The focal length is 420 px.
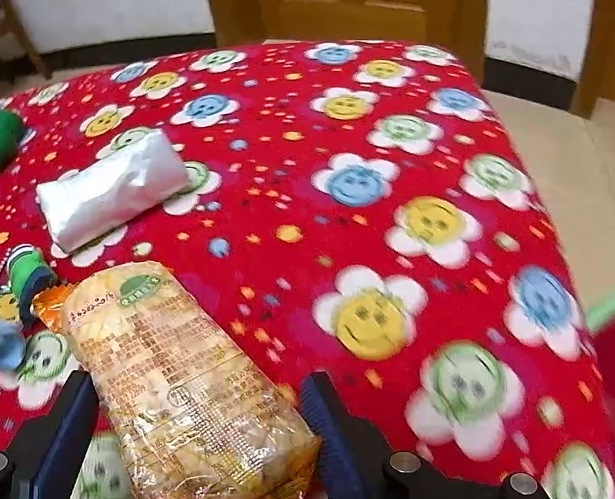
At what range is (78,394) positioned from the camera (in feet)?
0.289

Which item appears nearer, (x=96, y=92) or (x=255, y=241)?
(x=255, y=241)

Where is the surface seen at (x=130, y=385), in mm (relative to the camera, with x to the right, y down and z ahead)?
(-44, 35, 97)

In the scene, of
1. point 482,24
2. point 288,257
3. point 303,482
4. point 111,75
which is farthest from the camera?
point 482,24

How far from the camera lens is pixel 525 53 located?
116.2cm

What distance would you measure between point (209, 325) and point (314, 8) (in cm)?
165.2

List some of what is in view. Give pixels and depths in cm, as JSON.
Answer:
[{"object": "orange snack wrapper", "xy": [185, 390], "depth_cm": 9.8}]

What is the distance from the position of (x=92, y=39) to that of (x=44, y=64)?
33.7 centimetres

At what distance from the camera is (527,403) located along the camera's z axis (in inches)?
4.89

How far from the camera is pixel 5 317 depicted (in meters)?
0.157

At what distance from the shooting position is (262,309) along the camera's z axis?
0.156 m

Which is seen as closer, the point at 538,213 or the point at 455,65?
the point at 538,213

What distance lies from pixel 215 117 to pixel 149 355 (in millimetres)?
180

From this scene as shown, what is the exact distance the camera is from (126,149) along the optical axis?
177 millimetres

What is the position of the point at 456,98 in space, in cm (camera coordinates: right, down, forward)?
(9.9, -9.4, 24.7)

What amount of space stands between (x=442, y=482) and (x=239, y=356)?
0.062 m

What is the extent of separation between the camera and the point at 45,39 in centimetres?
158.3

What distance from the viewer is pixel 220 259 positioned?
0.174m
